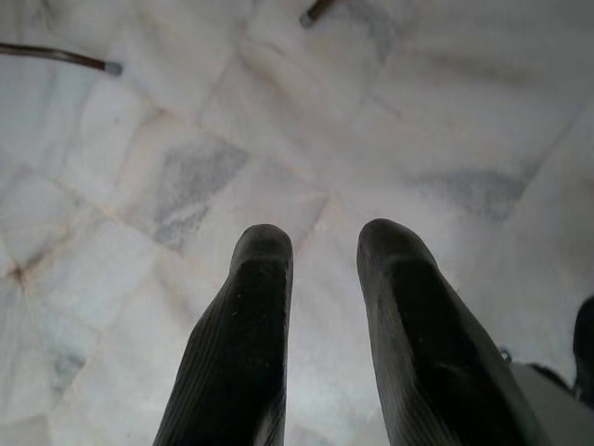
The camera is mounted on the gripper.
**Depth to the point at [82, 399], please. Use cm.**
78.6cm

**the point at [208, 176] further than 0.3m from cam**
yes

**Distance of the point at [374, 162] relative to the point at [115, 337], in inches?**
24.5in

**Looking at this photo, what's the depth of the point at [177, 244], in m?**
0.739m

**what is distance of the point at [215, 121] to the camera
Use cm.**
73.7cm

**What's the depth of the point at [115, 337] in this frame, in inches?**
30.3in

